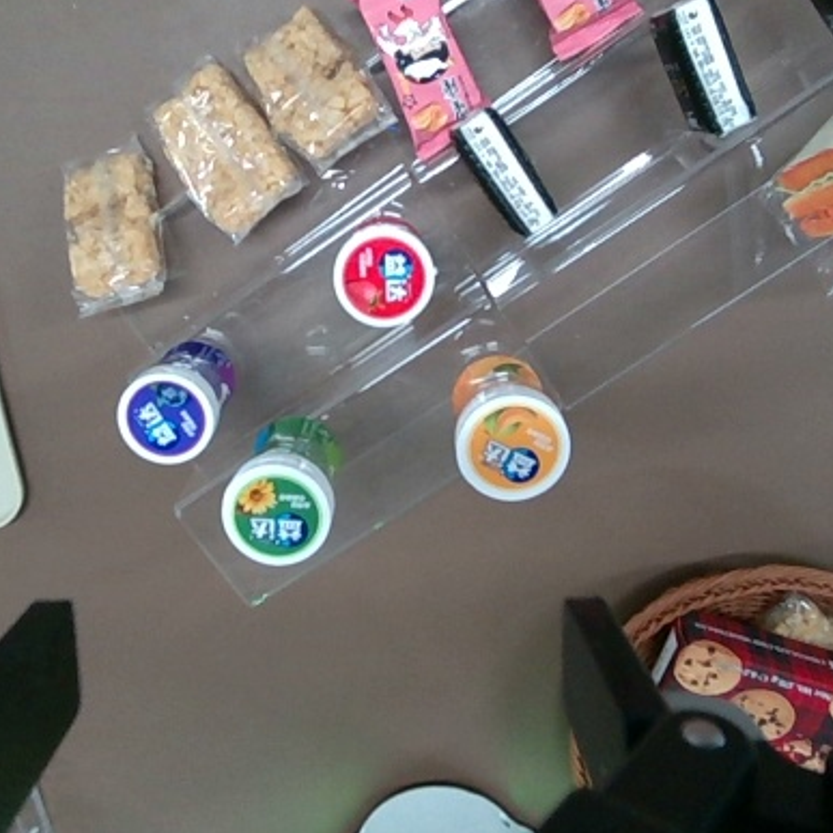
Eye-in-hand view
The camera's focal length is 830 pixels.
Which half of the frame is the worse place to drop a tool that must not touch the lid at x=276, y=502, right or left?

Left

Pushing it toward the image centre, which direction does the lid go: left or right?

Right

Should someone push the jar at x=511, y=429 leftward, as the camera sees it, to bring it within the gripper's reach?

Yes

